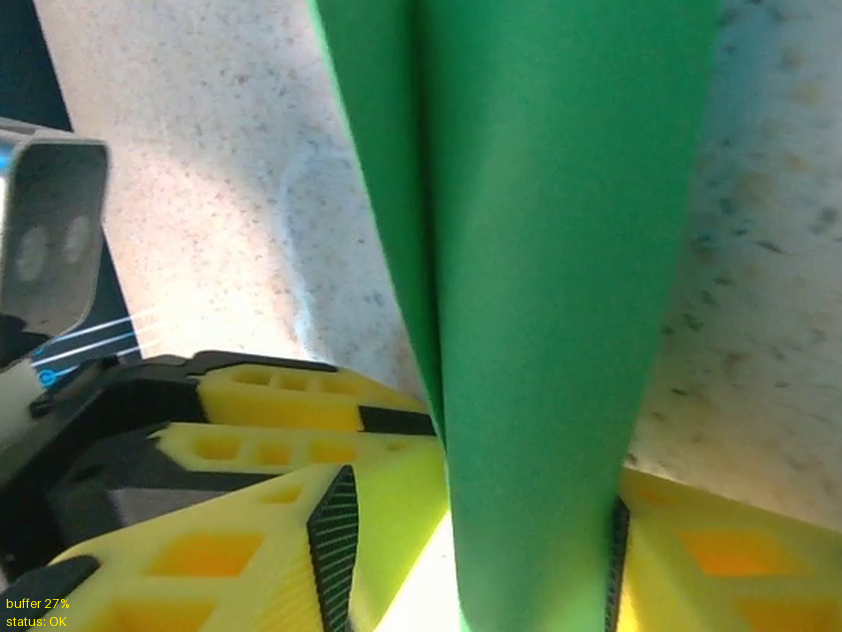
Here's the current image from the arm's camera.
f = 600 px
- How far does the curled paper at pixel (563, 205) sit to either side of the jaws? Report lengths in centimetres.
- For the curled paper at pixel (563, 205): 0.9cm to the right.
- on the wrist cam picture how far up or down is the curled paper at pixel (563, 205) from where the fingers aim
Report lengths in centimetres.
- You need 5.1cm up.
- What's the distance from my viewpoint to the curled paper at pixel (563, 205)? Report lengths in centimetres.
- It's about 6.1cm away.
